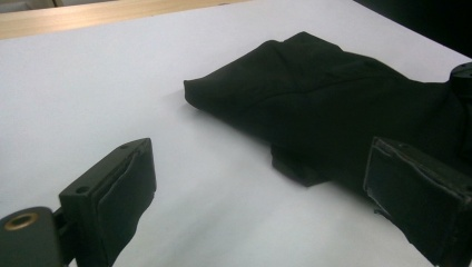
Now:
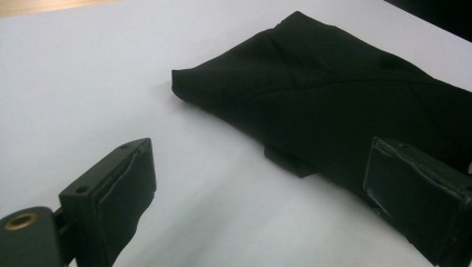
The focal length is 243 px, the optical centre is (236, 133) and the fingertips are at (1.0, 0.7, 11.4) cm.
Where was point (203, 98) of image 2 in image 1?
[214, 104]
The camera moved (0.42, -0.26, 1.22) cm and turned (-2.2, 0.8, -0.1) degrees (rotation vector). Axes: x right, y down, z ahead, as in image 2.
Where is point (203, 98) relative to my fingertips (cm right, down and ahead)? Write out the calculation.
In image 1: (214, 104)
Lens distortion: small
Corrected for the turn = (214, 104) rotated by (2.2, -0.8, 0.1) degrees = (211, 94)
Shift in x = 211 - 203 = 8 px, too small to triangulate
Depth by eye ~ 19.2 cm
Right of the camera = (x - centre x) * depth / focal length = (203 - 236) * 19.2 / 243 = -2.6 cm
Down from the camera = (y - centre y) * depth / focal length = (98 - 133) * 19.2 / 243 = -2.8 cm
Offset = (right, down, depth) - fingertips = (-2.6, -2.8, 19.2) - (1.0, 0.7, 11.4) = (-3.6, -3.5, 7.8) cm
Between the fingers? no
